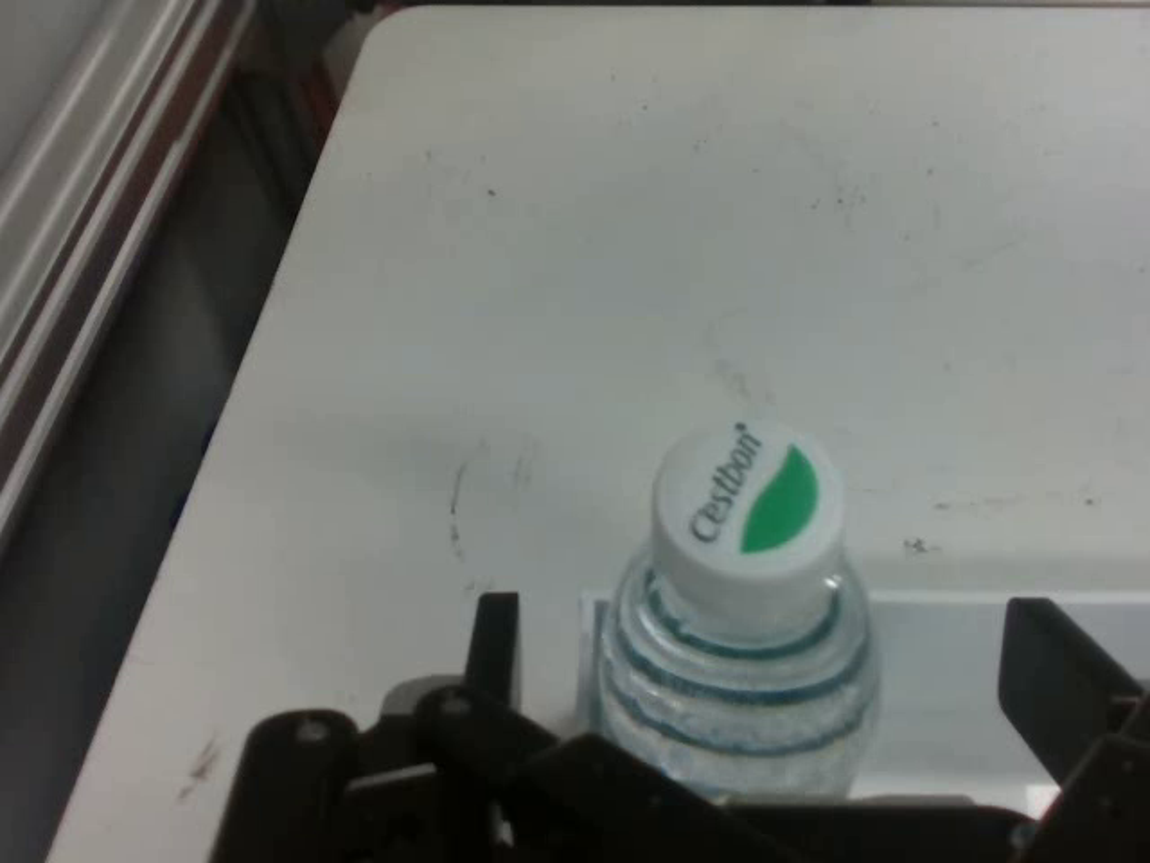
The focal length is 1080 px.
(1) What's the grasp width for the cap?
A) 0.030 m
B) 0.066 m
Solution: A
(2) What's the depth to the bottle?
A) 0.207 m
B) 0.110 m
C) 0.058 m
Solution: A
